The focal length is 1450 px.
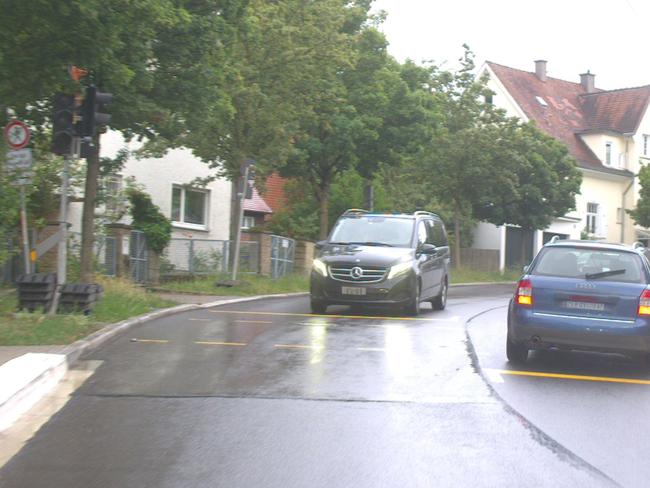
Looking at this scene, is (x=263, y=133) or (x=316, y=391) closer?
(x=316, y=391)

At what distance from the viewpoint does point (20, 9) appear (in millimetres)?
15331

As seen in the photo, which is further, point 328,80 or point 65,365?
point 328,80

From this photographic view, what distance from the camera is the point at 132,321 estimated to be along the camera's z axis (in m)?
18.6

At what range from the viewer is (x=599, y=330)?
1479cm

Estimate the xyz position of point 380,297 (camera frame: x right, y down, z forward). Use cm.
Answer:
(95, 92, 2490)

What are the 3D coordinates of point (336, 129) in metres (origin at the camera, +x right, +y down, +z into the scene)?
(0.32, -3.09, 39.16)

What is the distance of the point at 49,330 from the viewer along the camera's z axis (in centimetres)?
1551

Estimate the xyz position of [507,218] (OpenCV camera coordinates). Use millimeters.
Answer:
(6712, -941, 53163)

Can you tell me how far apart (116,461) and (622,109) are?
6840 cm

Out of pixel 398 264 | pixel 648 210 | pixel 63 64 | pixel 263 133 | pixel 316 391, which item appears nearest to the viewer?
pixel 316 391

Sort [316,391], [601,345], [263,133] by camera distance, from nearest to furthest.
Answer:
[316,391], [601,345], [263,133]

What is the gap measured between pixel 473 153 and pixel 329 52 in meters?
17.1

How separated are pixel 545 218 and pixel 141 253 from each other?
71.8ft

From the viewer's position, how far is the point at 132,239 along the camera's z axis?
3497cm

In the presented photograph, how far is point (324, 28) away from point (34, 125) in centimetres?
1129

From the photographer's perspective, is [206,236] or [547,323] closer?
[547,323]

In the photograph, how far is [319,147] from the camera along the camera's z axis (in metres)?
36.2

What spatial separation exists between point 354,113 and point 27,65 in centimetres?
2139

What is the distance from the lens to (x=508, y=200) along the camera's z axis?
5303cm

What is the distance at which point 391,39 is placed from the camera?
122 feet

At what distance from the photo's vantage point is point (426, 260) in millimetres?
25244

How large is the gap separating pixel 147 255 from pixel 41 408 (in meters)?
25.8
